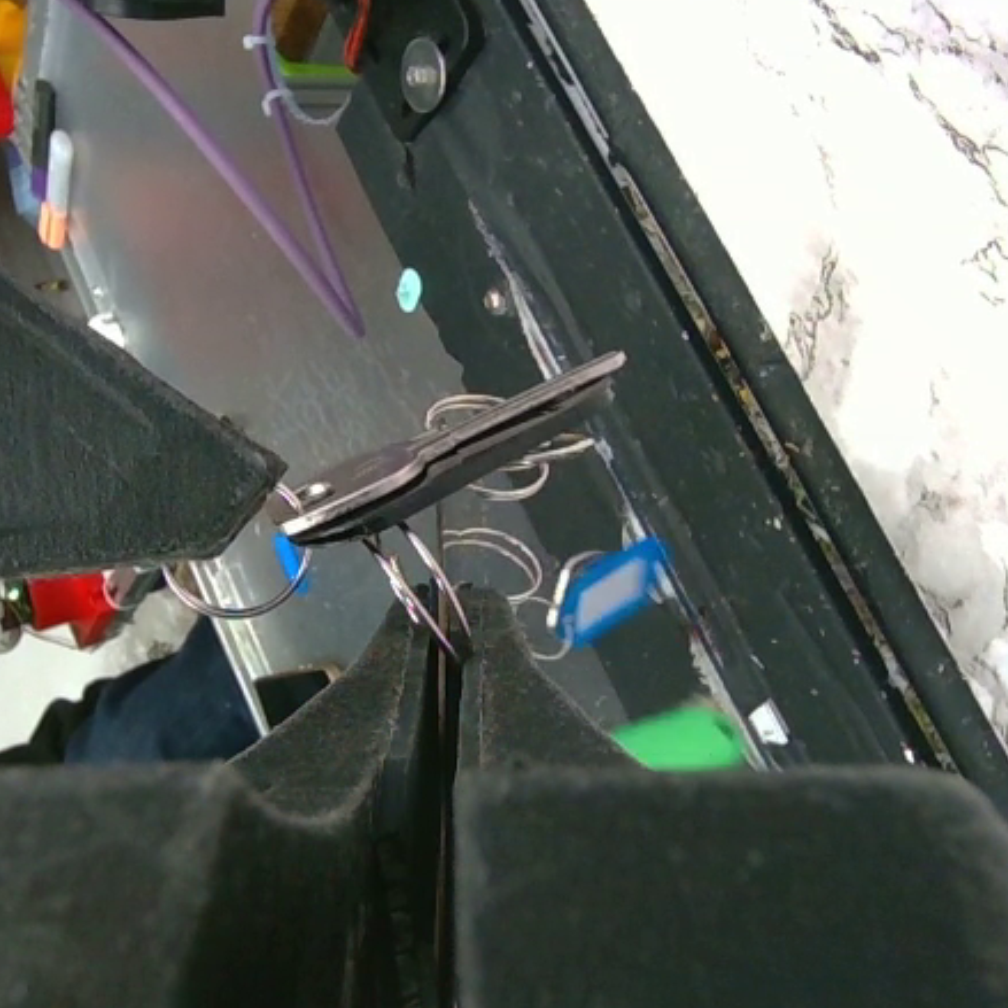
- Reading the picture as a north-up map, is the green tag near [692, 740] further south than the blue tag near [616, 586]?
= yes
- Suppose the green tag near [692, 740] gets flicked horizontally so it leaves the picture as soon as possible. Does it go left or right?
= right
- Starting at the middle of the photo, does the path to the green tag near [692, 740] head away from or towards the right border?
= towards
